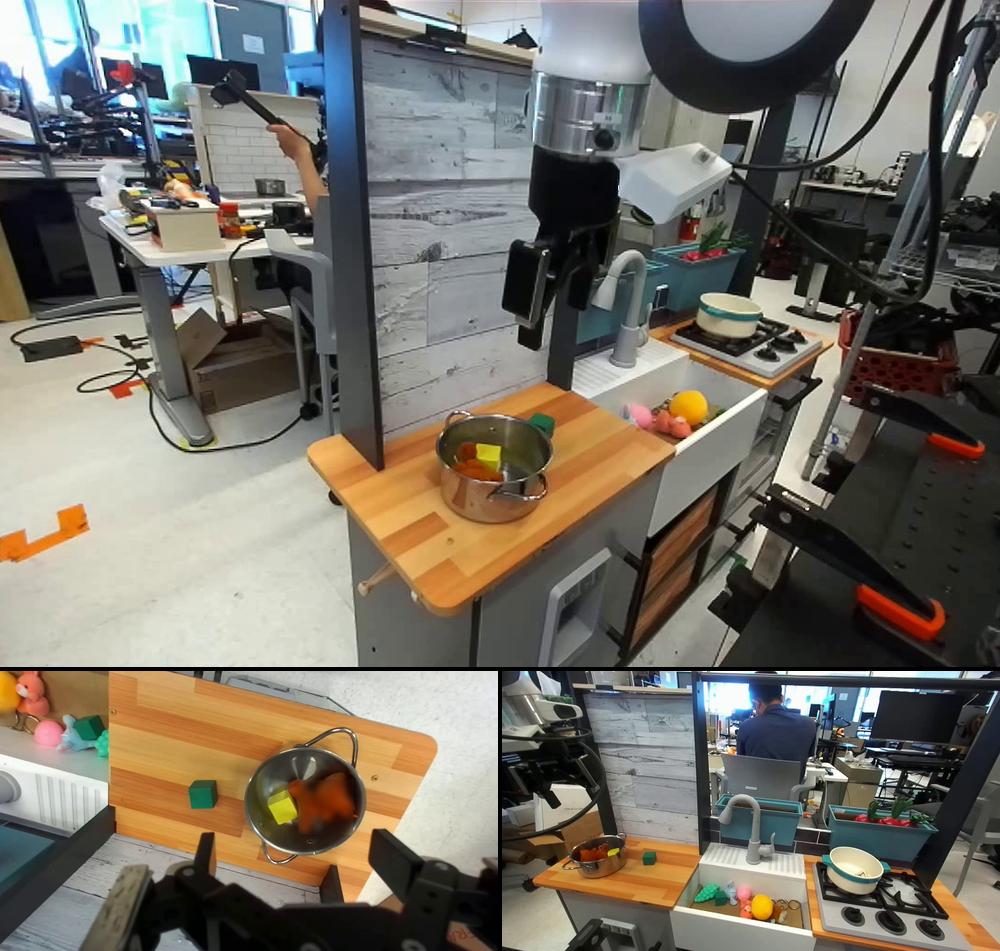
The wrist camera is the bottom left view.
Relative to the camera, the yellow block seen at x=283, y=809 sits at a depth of thirty-four centimetres.
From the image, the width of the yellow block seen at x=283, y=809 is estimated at three centimetres.
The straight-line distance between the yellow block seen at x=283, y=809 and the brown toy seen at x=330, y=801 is six centimetres.
